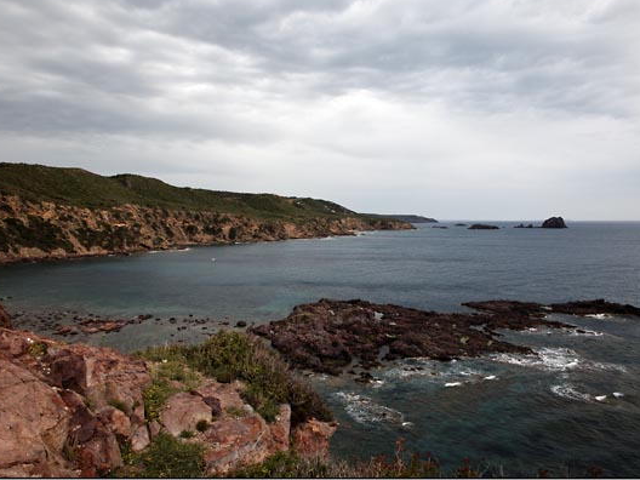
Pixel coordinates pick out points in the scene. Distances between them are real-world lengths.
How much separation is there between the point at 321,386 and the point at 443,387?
842 centimetres

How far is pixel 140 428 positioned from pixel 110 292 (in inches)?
1966

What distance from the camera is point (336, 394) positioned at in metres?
25.3

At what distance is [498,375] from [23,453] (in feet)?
93.9

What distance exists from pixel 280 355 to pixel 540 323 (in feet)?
97.2

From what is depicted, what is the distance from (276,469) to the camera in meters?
11.3

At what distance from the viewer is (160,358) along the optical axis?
59.8 feet

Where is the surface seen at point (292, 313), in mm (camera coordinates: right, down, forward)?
(-3205, 8640, 44389)

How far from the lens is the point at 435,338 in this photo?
35.8 metres

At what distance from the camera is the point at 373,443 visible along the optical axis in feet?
63.3

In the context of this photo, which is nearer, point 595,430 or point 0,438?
point 0,438

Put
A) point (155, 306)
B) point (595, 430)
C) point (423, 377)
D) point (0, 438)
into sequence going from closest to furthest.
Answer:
point (0, 438) < point (595, 430) < point (423, 377) < point (155, 306)

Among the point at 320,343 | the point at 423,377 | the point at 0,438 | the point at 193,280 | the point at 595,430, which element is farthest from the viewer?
the point at 193,280

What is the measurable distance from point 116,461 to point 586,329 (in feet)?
149

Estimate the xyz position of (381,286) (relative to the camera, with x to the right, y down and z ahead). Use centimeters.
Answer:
(1038, 799, 6439)

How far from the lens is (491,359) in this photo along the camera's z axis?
3178 cm

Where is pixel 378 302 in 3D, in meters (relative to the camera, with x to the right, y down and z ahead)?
(8.20, 8.77, 53.00)

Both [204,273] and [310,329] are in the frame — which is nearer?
[310,329]

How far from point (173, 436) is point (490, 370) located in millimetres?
24984

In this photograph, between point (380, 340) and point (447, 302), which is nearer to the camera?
point (380, 340)

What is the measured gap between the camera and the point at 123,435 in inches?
442

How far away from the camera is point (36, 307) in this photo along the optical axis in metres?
46.3

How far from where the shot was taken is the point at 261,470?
11276 millimetres
